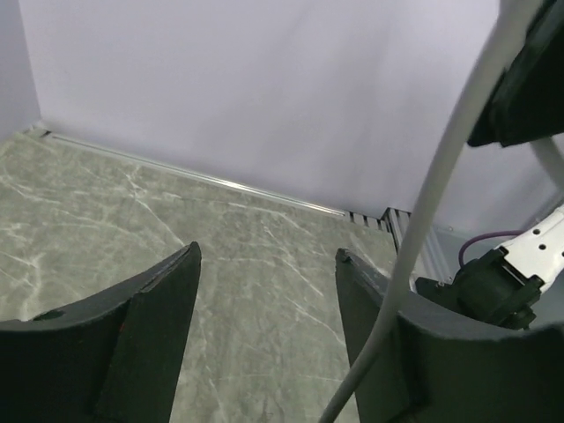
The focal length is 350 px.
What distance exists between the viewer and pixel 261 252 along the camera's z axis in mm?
531

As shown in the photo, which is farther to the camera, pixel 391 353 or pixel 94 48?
pixel 94 48

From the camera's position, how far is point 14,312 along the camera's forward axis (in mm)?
365

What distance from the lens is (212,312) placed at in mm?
429

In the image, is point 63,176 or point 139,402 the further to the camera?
point 63,176

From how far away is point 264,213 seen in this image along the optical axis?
60.7 cm

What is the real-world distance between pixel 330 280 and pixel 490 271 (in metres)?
0.21

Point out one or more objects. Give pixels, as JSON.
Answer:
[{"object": "white headband wire", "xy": [441, 176]}]

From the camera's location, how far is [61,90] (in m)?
0.62

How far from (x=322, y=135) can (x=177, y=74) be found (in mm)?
274

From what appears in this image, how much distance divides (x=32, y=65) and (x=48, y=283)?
427mm

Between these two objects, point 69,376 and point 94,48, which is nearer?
point 69,376

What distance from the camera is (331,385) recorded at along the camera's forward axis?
0.40 metres

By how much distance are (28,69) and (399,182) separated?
2.322 ft

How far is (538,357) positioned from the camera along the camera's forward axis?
0.121 ft

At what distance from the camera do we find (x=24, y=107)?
610 mm

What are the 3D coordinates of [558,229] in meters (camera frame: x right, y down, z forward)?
(0.313, 0.018, 0.384)

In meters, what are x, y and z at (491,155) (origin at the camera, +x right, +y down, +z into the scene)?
(0.388, -0.107, 0.630)
